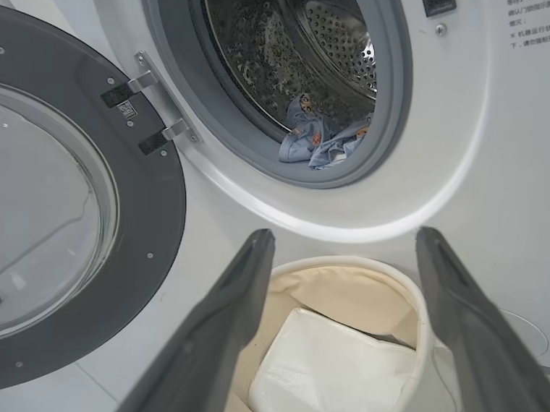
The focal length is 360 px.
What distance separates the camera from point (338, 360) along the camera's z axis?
51.3 cm

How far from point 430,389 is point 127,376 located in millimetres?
751

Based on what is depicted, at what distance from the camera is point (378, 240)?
0.433m

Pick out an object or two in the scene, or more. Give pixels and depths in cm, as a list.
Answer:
- drum (318, 36): 72.3 cm
- machine (520, 144): 24.0 cm
- clothes (318, 141): 50.2 cm
- door (152, 217): 55.6 cm

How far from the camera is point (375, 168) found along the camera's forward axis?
38.7cm

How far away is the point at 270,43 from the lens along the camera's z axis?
0.695 m

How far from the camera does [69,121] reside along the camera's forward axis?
48.0 centimetres

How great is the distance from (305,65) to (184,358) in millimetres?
742

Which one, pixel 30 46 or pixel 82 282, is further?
pixel 82 282

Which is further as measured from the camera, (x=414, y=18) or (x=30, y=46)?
(x=30, y=46)

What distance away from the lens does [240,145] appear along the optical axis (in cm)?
51.4

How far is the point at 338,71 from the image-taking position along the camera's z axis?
2.418 ft

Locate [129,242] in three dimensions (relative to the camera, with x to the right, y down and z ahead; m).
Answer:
(-0.200, 0.050, 0.548)

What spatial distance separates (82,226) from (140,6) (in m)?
0.287

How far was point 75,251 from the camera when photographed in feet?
1.700

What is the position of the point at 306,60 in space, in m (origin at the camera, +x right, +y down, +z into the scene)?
(0.064, -0.308, 0.737)

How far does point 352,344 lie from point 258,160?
0.991 feet

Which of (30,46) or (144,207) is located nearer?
(30,46)
